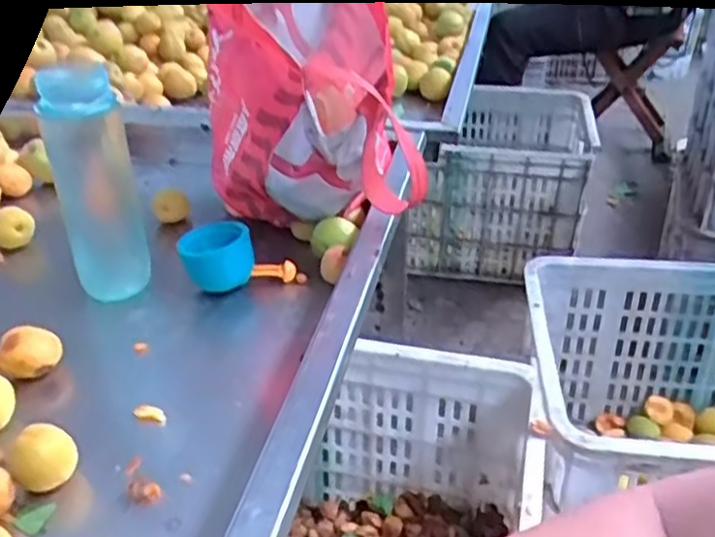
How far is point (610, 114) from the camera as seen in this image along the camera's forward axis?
1585 mm

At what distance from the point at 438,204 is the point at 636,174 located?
1.402 feet

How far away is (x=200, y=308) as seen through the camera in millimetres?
643

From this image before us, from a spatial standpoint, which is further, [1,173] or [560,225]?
[560,225]

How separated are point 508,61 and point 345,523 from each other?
1072mm

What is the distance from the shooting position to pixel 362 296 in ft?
1.85

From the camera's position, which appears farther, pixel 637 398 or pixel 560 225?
pixel 560 225

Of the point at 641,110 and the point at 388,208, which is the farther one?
the point at 641,110

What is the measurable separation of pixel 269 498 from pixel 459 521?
0.50 m

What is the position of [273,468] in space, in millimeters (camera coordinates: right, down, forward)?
(-47, 113, 412)

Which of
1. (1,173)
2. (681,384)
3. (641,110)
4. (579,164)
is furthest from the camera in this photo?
(641,110)

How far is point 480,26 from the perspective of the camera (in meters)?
1.41

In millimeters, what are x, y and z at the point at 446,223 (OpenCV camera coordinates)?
(159, -81, 1311)

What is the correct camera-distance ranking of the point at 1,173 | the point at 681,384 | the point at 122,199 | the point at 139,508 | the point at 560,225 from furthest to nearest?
the point at 560,225 > the point at 681,384 > the point at 1,173 > the point at 122,199 > the point at 139,508

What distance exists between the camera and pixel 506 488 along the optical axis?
0.82 meters

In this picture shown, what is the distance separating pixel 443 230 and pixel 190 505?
36.81 inches

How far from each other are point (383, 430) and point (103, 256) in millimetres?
382

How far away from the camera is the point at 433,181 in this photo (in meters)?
1.22

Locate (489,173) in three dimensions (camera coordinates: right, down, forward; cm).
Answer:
(21.3, -15.2, 118.0)

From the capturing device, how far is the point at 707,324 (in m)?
0.92

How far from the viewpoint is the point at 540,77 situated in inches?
60.70

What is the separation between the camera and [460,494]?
2.790ft

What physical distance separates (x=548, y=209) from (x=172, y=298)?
2.432ft
